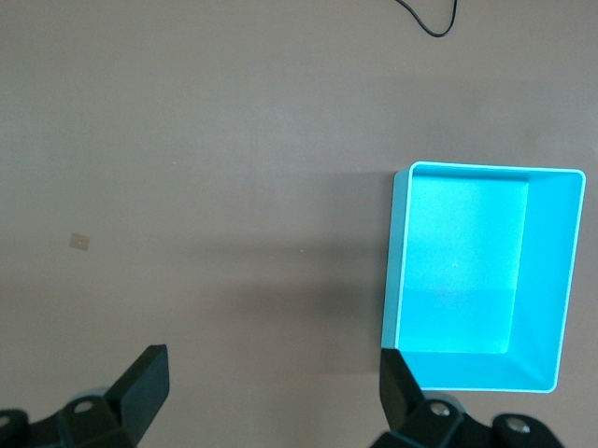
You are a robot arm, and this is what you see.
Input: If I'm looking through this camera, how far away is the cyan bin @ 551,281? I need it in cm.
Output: 52.0 cm
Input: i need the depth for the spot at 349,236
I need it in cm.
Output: 57.8 cm
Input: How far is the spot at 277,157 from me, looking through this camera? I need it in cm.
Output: 56.0 cm
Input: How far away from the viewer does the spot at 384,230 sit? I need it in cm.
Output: 57.8 cm
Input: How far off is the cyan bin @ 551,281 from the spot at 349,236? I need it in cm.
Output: 29.9 cm
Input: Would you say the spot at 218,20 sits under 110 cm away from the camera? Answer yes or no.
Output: Yes
